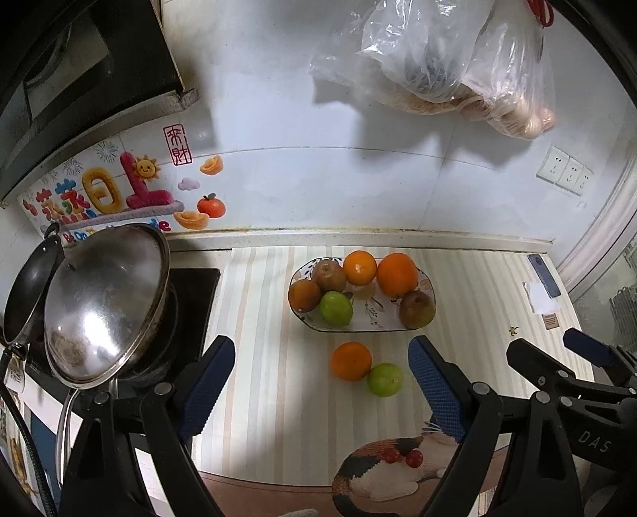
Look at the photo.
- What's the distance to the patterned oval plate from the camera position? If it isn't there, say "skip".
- 0.419 m
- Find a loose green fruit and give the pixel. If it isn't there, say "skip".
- (x=385, y=379)
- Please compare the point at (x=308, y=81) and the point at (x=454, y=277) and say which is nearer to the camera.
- the point at (x=308, y=81)
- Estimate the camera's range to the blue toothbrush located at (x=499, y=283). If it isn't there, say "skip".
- skip
